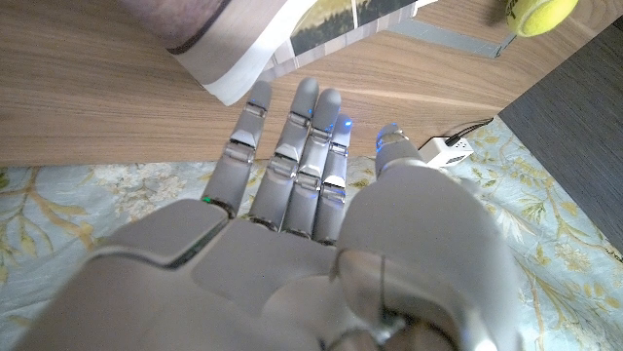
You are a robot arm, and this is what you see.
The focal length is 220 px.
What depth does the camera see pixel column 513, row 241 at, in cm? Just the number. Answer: 53.1
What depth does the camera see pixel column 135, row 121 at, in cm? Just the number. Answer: 29.0
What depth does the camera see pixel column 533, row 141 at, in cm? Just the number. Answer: 134.8
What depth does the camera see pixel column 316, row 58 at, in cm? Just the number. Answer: 26.5
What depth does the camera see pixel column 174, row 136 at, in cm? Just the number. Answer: 32.7
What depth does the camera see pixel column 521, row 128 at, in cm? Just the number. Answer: 139.2
